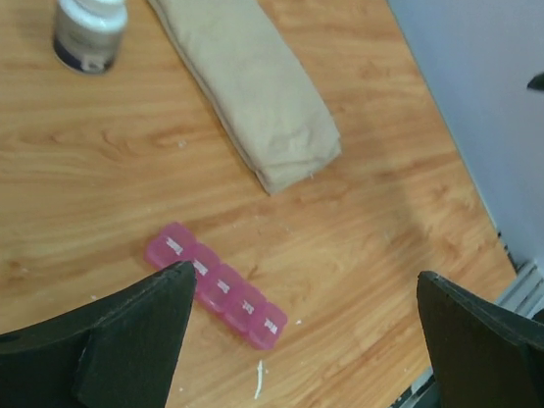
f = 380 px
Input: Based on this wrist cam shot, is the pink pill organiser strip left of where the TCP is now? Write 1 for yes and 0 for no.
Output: 1
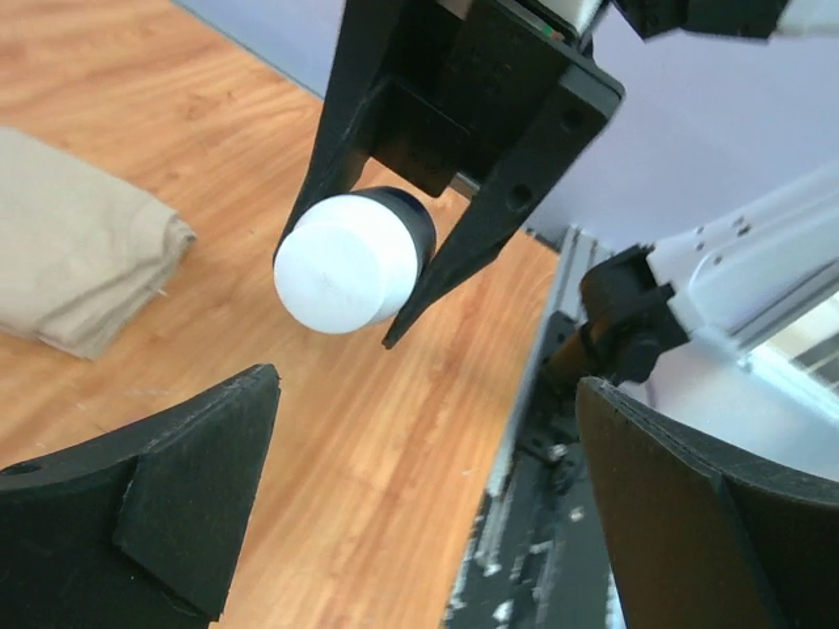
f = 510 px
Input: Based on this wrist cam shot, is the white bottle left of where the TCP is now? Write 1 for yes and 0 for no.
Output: 1
